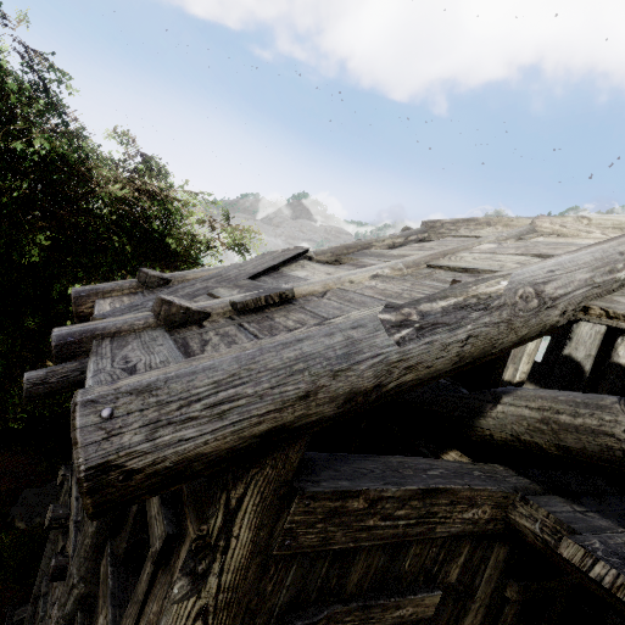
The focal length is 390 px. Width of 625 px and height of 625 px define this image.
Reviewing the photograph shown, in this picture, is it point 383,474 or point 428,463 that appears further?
point 428,463

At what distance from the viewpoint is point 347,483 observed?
2176 millimetres

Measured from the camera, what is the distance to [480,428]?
10.9ft

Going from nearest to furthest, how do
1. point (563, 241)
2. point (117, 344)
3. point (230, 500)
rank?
point (230, 500) < point (117, 344) < point (563, 241)

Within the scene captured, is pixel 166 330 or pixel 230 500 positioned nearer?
pixel 230 500

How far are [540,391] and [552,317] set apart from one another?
888 mm

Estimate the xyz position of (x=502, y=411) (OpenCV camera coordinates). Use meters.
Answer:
(1.60, 0.84, 3.18)

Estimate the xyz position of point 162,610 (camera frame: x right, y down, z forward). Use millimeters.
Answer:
(-937, 1868, 2311)

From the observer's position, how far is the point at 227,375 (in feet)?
5.75

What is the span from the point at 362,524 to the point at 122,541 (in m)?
2.59

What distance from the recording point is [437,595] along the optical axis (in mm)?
2780

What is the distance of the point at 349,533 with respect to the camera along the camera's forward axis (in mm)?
2198

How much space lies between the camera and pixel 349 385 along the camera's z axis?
6.22 ft

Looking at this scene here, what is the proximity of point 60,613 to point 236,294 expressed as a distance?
12.4 feet

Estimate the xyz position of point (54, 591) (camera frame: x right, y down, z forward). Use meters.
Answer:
(-3.62, 3.92, 5.24)

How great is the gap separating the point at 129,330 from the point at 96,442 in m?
2.21

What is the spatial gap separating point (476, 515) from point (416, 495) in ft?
2.57

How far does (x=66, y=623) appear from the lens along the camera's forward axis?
12.5 ft

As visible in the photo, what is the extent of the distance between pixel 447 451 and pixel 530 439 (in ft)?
2.86

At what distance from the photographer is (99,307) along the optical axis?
496 cm

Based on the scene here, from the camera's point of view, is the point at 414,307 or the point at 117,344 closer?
the point at 414,307

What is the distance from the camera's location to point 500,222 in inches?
257

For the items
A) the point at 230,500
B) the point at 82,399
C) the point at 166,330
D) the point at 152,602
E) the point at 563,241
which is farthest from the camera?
the point at 563,241
